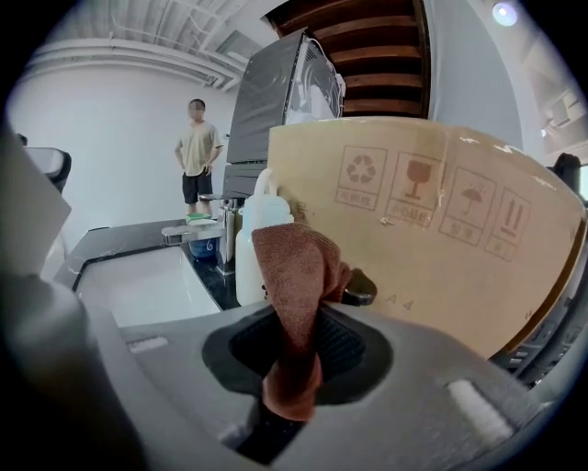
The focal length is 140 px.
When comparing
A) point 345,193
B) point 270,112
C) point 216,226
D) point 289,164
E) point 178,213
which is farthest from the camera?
point 178,213

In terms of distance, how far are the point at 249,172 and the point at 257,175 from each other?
0.076m

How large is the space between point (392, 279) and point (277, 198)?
0.184m

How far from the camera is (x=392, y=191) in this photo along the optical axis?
0.127 metres

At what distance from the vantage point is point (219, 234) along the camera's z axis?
25.0 centimetres

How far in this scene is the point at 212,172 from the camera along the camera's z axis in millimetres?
1973

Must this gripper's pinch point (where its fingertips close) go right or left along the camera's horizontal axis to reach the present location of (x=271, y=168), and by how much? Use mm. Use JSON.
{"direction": "left", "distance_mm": 37}

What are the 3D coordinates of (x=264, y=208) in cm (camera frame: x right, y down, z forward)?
(-4.1, -2.8, 16.8)

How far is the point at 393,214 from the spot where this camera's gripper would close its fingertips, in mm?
135

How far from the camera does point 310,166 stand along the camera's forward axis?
18.0cm

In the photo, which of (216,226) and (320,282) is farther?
(216,226)

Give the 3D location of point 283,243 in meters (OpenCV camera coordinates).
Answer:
(-0.009, 0.008, 0.096)

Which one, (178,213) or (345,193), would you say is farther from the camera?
(178,213)

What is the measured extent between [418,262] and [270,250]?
160 millimetres

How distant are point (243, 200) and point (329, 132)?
0.645ft

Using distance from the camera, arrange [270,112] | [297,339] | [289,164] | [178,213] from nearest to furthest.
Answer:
[297,339]
[289,164]
[270,112]
[178,213]

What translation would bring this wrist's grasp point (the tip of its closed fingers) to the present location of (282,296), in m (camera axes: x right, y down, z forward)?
(-0.003, -0.010, -0.020)

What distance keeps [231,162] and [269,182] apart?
2.426ft

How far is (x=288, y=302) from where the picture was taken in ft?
0.281

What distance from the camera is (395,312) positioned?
0.494 feet

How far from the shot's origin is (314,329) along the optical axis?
87 mm

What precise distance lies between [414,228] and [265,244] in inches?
5.89

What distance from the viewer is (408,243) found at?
0.129 m

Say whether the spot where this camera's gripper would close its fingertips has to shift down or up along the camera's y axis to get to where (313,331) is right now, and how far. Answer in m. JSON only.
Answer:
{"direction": "down", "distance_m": 0.019}

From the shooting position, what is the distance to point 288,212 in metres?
0.192

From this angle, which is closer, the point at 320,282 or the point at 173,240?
the point at 320,282

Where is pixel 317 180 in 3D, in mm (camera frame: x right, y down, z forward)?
(28, -68, 180)
